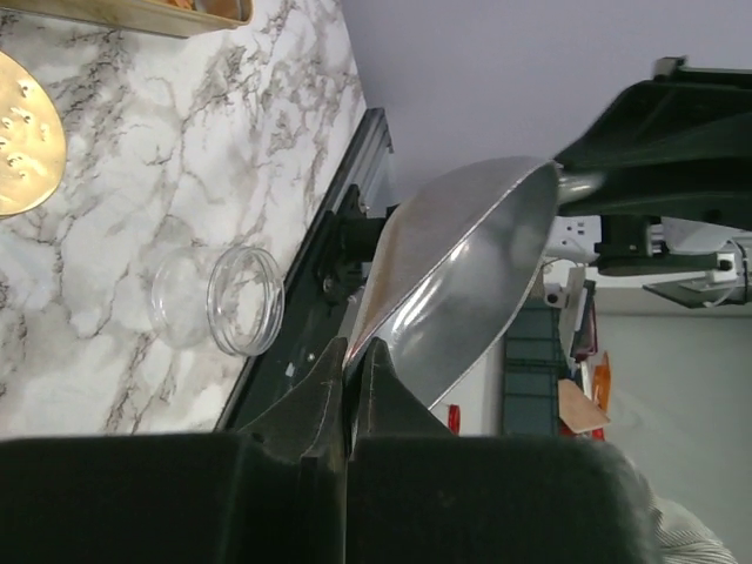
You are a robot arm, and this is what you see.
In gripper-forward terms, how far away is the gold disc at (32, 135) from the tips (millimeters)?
131 millimeters

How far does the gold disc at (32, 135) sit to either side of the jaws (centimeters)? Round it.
Left 17 centimeters

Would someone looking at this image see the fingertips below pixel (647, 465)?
No

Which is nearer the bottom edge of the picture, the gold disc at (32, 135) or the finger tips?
The finger tips

